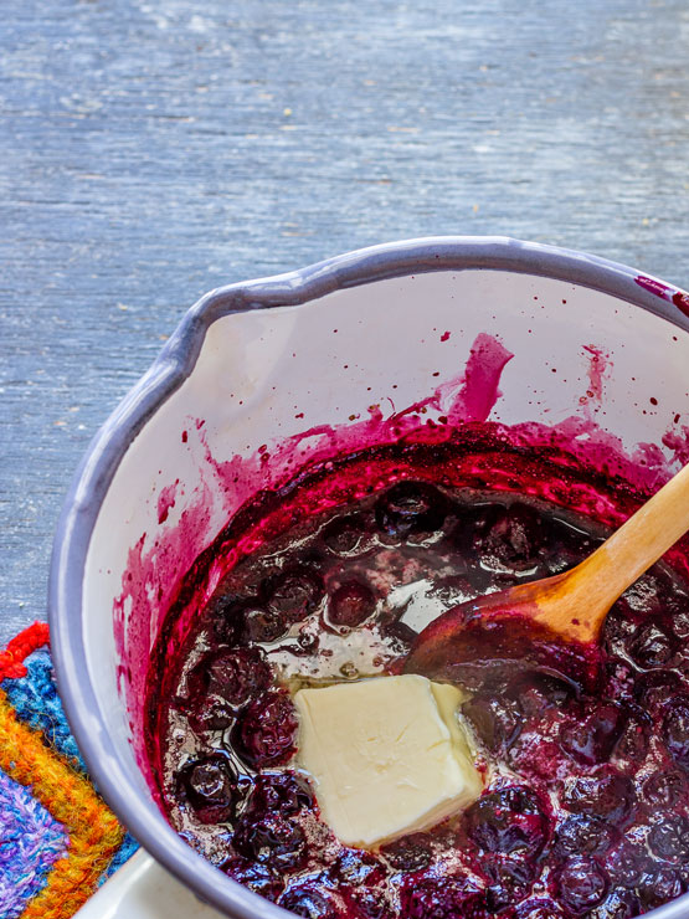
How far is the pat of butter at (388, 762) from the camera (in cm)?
56.3
